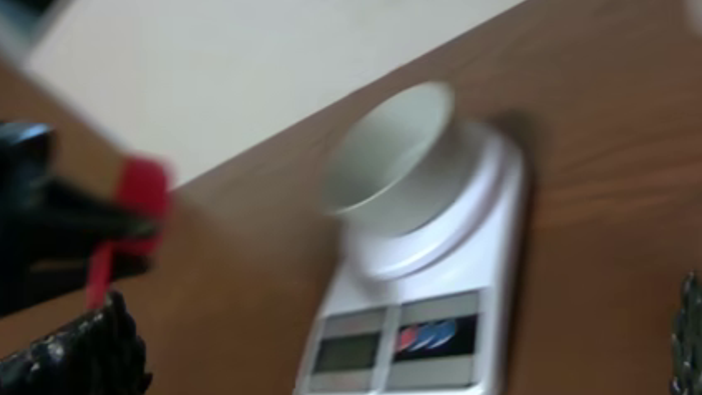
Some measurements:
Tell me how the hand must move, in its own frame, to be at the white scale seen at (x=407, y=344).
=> right 0.5 cm, then down 16.2 cm, then forward 16.9 cm
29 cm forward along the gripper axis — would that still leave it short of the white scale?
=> no
